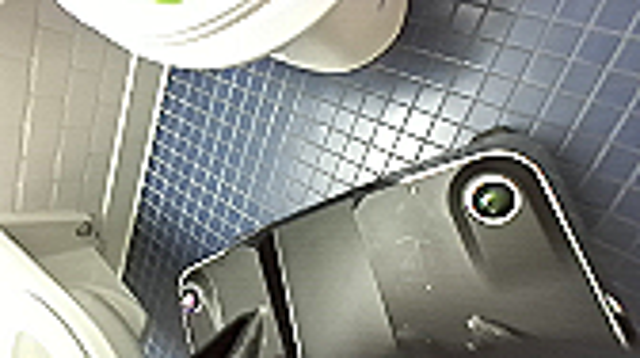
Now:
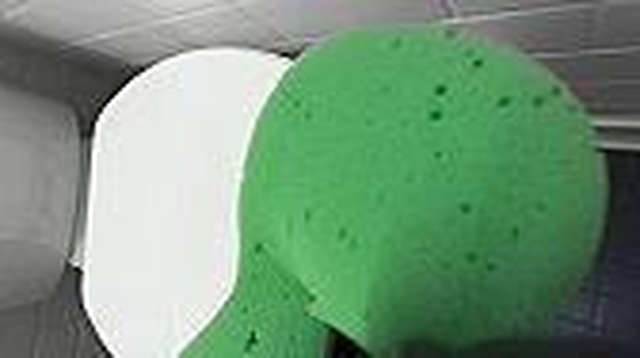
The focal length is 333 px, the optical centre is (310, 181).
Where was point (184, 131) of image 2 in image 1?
out of view
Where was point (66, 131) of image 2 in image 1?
out of view
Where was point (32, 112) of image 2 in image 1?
out of view
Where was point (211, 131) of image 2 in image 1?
out of view
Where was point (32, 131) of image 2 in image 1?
out of view
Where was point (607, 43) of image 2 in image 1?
out of view
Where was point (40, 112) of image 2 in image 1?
out of view
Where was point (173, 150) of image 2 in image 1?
out of view
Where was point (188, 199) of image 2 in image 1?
out of view
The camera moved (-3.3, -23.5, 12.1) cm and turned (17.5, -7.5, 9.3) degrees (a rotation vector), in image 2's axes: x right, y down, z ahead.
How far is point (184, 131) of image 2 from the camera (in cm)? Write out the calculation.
Match in image 1: out of view, so can't triangulate
Estimated depth: about 38.9 cm
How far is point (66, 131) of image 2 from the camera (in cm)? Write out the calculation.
Match in image 1: out of view, so can't triangulate
Estimated depth: about 46.3 cm
